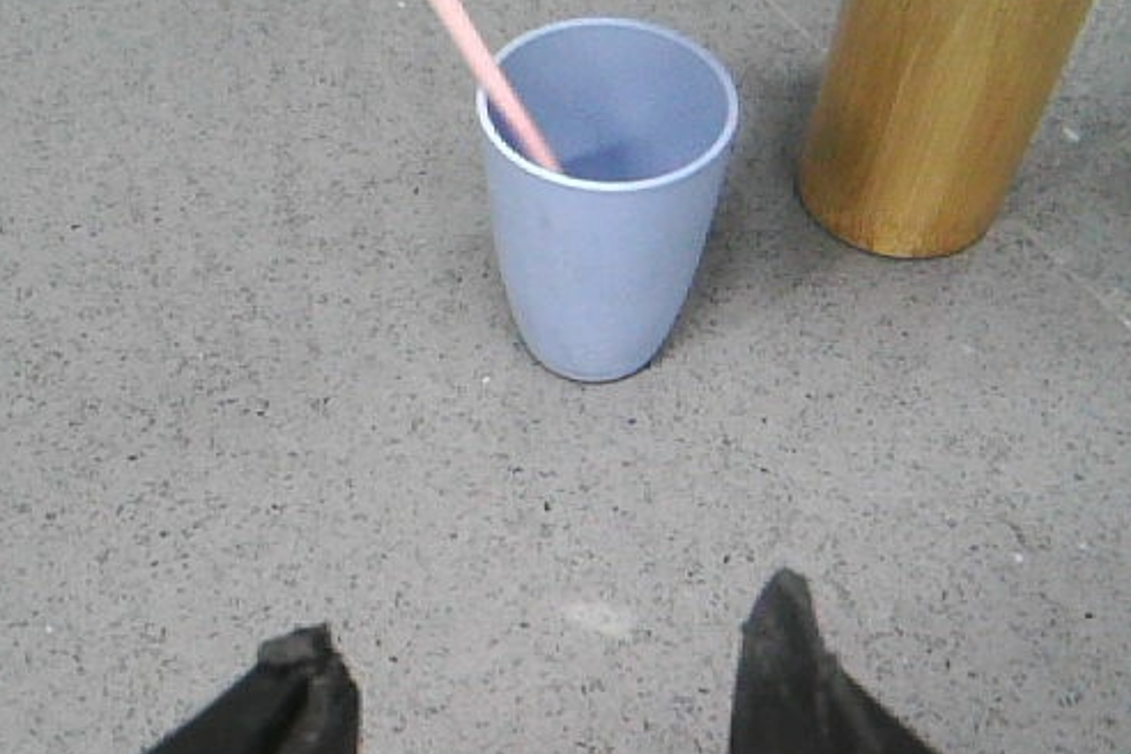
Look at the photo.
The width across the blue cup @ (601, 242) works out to 7.0 centimeters.
